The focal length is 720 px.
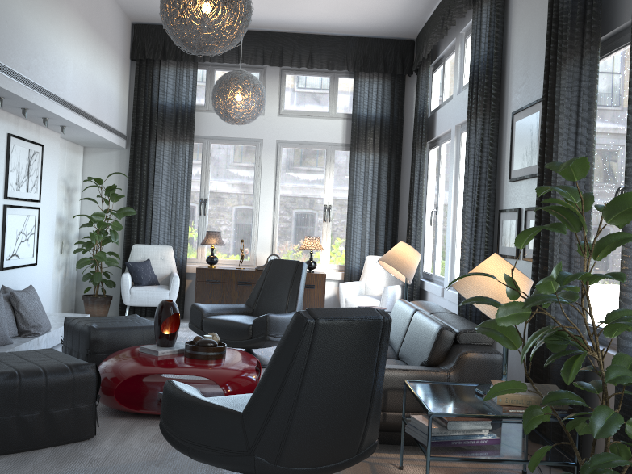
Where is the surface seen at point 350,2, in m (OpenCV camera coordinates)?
(0.34, -2.28, 6.92)

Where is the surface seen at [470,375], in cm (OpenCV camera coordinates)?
(74, 66, 346)

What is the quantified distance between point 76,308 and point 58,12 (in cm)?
372

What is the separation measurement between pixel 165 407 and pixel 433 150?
17.9 feet

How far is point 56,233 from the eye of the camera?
733cm

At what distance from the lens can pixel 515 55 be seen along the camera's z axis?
4800 millimetres

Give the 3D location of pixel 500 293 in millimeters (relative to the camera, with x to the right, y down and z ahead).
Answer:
(778, 237, 3022)

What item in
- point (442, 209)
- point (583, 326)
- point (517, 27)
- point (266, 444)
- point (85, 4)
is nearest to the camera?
point (266, 444)

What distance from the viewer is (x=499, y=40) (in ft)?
16.4

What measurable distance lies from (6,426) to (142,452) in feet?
2.01

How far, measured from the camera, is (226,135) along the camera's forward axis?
8.16m

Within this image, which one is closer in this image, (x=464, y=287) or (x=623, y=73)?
(x=464, y=287)

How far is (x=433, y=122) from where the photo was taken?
7.43 meters

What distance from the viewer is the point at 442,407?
286 cm

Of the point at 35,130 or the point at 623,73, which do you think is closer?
the point at 623,73

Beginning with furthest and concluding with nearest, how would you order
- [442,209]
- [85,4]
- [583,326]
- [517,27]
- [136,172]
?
[136,172]
[442,209]
[85,4]
[517,27]
[583,326]

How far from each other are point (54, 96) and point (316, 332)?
13.1ft

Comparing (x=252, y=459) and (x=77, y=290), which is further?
(x=77, y=290)

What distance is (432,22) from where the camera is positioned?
23.1ft

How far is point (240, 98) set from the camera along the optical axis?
641 centimetres

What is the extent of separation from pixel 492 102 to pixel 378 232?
3.23m

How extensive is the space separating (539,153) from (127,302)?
15.7 ft

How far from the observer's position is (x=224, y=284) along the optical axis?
7.69m
